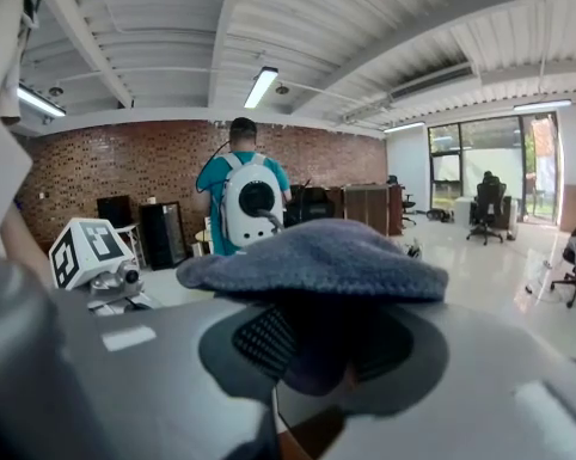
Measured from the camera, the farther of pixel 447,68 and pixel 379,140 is pixel 379,140.
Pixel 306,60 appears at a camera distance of 171 cm.
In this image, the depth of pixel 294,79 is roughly 222 cm.
